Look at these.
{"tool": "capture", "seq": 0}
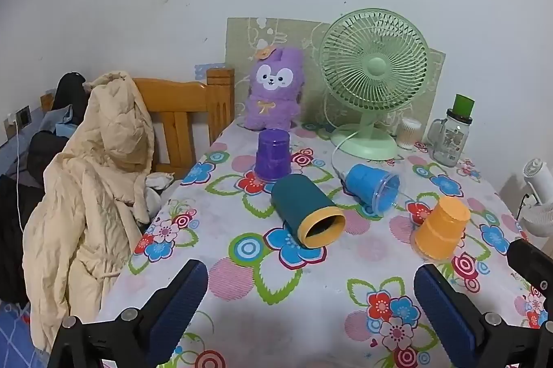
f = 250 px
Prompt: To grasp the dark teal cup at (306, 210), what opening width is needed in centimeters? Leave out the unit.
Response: 6.7

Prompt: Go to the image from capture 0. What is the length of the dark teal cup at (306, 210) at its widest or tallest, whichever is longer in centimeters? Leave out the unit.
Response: 11.5

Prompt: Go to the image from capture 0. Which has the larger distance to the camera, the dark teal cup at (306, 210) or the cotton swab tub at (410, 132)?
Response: cotton swab tub

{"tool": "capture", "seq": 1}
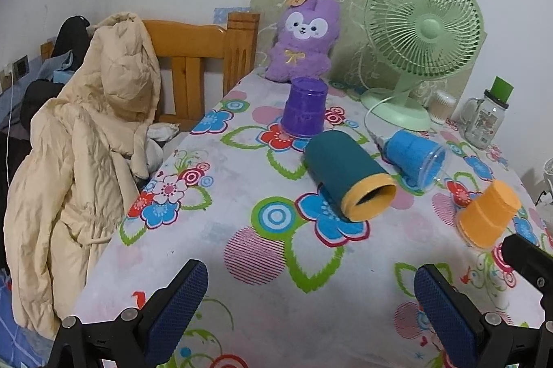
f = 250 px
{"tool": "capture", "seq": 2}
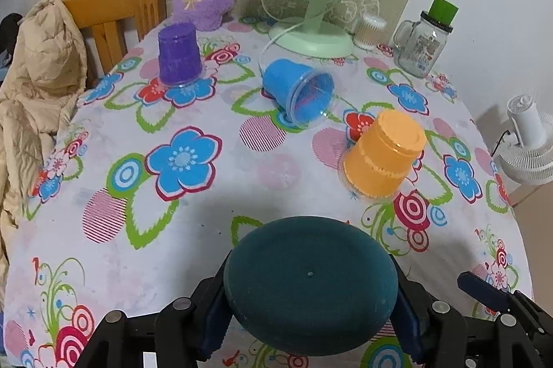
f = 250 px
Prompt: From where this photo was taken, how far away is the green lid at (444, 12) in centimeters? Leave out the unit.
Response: 33.5

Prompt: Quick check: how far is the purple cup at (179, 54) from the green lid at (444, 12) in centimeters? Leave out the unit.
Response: 46.6

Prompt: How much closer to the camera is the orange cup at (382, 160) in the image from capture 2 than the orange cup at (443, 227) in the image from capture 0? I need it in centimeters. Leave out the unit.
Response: 7.6

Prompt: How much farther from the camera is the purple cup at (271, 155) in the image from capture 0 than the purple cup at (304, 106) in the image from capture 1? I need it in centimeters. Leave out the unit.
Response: 7.5

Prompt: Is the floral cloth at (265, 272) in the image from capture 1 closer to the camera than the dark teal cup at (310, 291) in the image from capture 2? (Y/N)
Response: N

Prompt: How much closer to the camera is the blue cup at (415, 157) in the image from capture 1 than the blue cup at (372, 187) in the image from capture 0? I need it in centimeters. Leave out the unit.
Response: 5.8

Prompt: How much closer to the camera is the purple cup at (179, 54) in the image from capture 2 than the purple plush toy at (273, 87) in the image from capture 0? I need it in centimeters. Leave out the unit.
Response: 28.9

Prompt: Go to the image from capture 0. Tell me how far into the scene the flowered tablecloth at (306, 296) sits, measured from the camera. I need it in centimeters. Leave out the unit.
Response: 26.5

